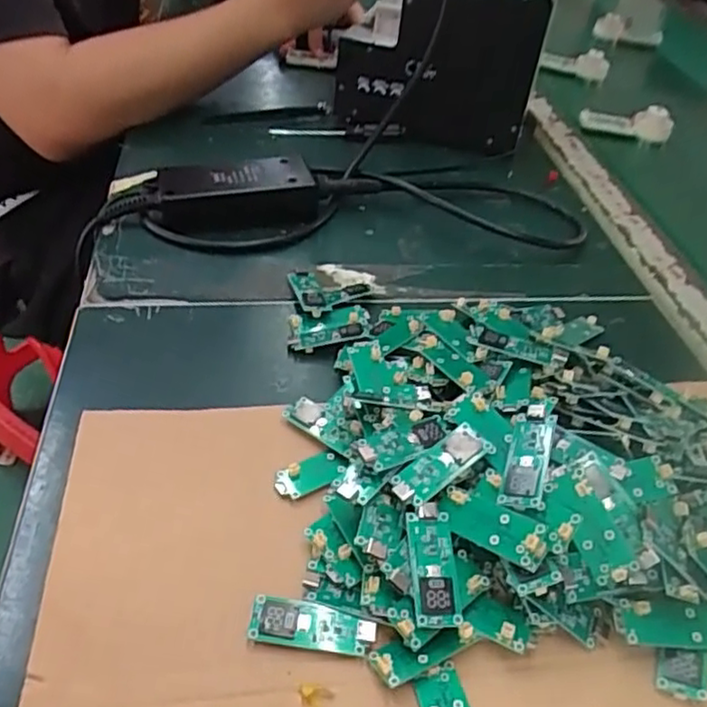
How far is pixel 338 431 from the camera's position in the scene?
351 mm

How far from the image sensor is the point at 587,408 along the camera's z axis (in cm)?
34.0

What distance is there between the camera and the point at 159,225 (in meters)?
0.475

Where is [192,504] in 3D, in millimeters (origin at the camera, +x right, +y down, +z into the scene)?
(-79, 74, 324)

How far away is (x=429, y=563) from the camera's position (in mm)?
283

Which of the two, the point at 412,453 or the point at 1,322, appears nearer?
the point at 412,453

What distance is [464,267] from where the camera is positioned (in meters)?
0.491

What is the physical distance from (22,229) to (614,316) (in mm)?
613

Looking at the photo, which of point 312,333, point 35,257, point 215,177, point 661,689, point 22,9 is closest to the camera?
point 661,689

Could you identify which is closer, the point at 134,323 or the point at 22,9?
the point at 134,323

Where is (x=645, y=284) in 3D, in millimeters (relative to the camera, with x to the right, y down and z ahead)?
(217, -51, 495)

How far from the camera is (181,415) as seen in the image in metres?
0.363

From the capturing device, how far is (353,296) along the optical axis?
1.454 ft

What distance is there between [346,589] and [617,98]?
1.074 metres

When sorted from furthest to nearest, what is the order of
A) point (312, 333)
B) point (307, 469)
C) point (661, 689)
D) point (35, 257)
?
1. point (35, 257)
2. point (312, 333)
3. point (307, 469)
4. point (661, 689)

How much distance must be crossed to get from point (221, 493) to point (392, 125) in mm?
398

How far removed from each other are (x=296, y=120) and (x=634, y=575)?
488mm

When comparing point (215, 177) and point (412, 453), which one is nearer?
point (412, 453)

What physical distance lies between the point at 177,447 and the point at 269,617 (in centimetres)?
11.0

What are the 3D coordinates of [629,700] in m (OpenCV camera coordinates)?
(0.112, 0.141, 0.271)

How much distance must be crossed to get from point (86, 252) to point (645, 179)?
1.192 m

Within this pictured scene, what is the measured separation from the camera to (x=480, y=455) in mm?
311

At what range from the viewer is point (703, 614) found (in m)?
0.286
